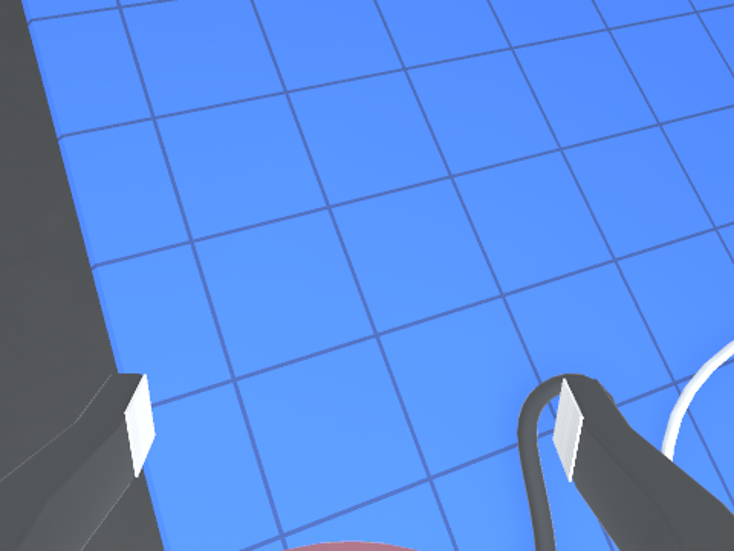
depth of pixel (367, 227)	262 mm
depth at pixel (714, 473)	255 mm
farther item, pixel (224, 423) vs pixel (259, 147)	Pixel (259, 147)
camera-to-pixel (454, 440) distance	240 mm
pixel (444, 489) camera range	233 mm
